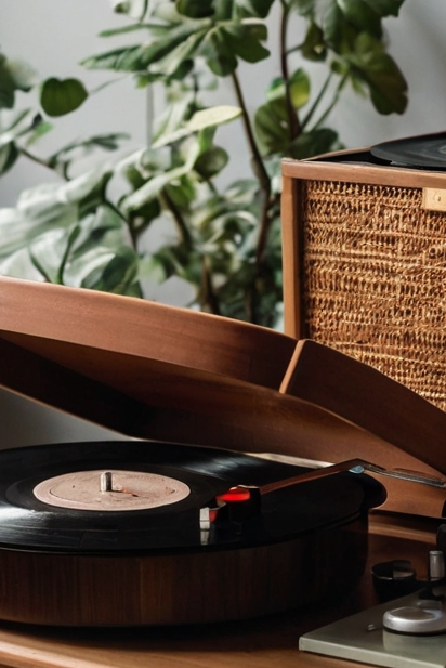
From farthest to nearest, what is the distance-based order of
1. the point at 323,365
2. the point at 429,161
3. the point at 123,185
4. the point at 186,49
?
the point at 123,185 > the point at 186,49 > the point at 429,161 > the point at 323,365

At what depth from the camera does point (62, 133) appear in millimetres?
2431

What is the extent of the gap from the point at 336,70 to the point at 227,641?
85 centimetres

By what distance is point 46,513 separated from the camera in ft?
4.61

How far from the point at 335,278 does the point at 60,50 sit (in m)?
0.93

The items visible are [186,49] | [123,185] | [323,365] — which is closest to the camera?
[323,365]

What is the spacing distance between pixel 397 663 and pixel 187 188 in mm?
901

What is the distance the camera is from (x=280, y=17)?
2.16 meters

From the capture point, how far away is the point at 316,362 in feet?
4.17

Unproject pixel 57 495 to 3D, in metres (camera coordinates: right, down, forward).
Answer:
(-0.14, 0.13, 1.46)

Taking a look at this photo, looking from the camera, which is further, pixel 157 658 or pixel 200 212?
pixel 200 212

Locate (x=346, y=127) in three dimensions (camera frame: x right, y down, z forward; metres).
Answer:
(0.15, -0.25, 2.15)

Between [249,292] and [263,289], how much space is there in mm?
28

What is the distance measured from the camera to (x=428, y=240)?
154 centimetres

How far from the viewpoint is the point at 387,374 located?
159cm

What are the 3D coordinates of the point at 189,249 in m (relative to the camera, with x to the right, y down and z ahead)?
(-0.04, -0.10, 2.13)

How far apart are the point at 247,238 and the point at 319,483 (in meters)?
0.70

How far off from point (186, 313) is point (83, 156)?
3.63ft

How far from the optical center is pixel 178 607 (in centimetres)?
132

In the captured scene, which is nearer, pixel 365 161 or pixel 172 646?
pixel 172 646

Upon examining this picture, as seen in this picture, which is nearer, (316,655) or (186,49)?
(316,655)

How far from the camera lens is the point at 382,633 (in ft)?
4.26

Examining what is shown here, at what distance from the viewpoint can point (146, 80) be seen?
6.62 feet
